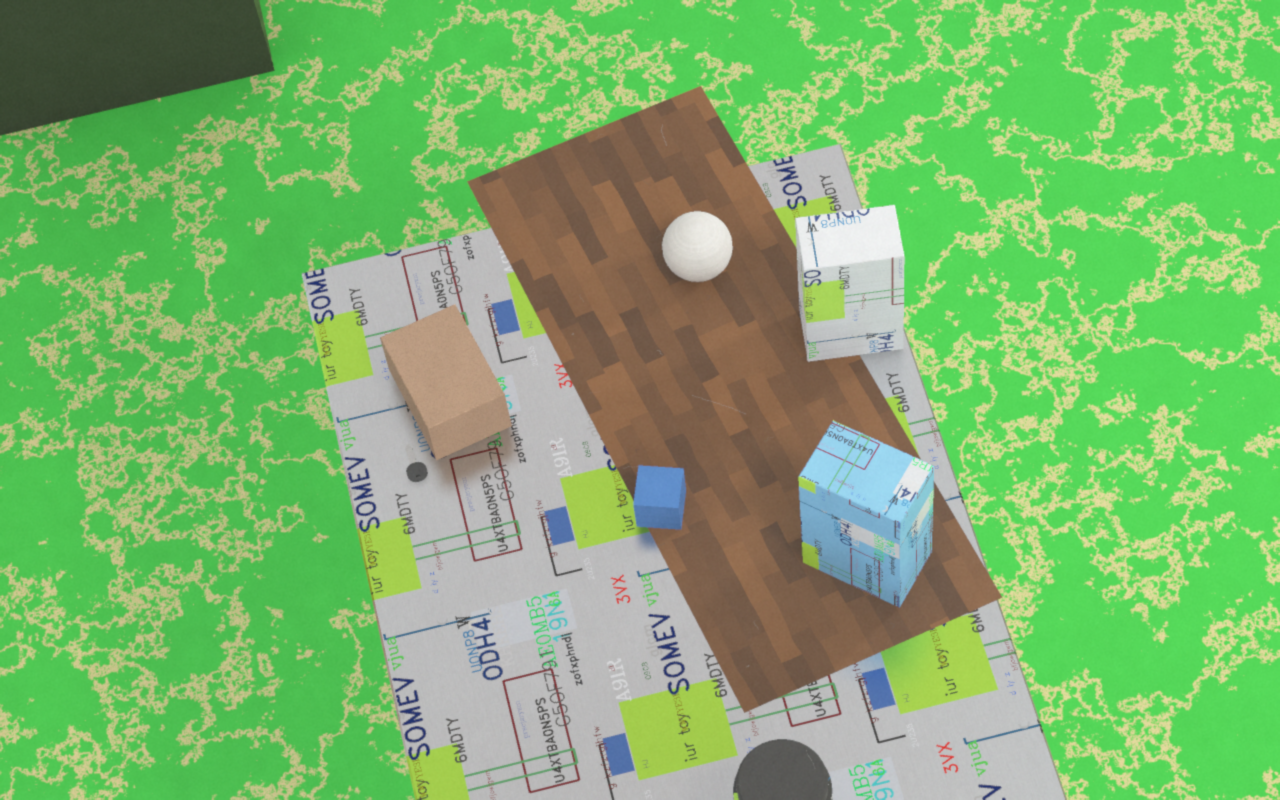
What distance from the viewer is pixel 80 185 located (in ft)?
12.72

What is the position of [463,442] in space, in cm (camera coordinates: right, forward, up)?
(-16.4, 268.3, -4.0)

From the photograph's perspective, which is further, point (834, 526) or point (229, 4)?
point (229, 4)

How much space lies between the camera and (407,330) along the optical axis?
2.69 metres

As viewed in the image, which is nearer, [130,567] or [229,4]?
[130,567]

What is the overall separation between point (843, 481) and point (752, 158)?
141.4 centimetres

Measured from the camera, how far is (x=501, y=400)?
265.5 centimetres

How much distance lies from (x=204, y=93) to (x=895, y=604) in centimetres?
170.8

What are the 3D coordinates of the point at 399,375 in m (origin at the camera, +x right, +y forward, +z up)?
(-0.223, 2.671, 0.023)

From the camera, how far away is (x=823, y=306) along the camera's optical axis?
2632 mm

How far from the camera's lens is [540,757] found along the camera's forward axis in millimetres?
2525

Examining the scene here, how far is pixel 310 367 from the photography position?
12.149 ft

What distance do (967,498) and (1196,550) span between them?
0.926ft

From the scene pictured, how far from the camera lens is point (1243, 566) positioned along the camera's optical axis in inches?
136.26

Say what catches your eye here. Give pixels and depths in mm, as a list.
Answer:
- key (415, 466): 2681 mm

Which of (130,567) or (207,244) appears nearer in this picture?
(130,567)

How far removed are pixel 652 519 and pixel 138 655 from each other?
110.3 centimetres

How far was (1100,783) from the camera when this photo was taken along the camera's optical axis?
3.33 m
